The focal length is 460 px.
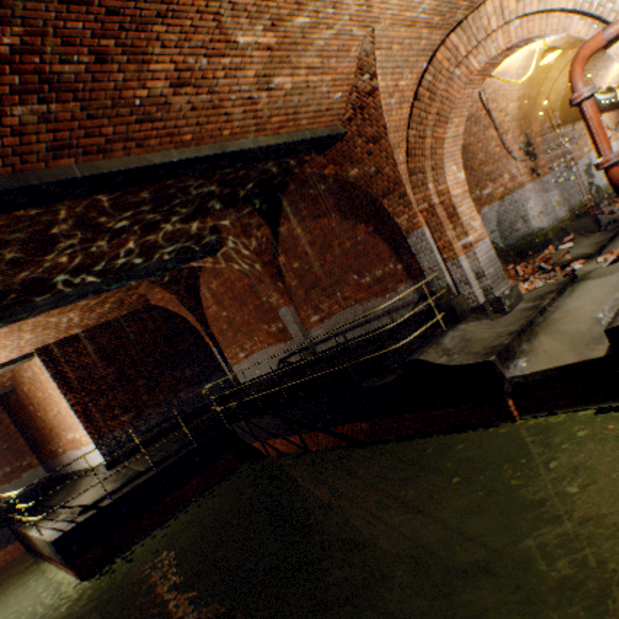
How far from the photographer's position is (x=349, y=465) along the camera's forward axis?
10.4 m

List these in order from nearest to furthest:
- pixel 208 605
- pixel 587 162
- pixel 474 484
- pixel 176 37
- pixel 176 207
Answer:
pixel 176 37
pixel 474 484
pixel 176 207
pixel 208 605
pixel 587 162

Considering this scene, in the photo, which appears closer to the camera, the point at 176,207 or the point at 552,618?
the point at 552,618

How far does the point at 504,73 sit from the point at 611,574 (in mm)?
10590

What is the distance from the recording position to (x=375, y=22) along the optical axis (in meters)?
6.66

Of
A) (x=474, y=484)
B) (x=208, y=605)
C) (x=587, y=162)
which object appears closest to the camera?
(x=474, y=484)

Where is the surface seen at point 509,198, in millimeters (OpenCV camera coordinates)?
(5702, -3058, 13208)

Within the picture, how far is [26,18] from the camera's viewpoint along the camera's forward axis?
405cm

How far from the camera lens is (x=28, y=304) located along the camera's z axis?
31.2 ft

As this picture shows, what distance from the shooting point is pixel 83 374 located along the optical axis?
1419 centimetres

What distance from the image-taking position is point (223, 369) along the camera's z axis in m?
16.8

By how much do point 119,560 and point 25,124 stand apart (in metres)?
10.1

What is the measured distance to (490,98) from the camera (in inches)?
464

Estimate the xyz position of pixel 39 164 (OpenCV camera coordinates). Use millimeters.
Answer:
(-2748, -1434, 5334)

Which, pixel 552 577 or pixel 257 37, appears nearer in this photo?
pixel 257 37

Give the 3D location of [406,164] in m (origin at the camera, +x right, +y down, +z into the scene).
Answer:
(1.90, -2.70, 9.22)

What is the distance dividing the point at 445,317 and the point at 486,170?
20.4ft

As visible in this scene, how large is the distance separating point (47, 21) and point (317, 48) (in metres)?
3.35

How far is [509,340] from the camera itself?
24.0ft

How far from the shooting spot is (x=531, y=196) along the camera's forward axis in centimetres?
1287

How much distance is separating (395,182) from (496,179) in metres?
5.52

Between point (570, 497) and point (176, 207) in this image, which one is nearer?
point (570, 497)

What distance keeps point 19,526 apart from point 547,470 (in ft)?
55.2
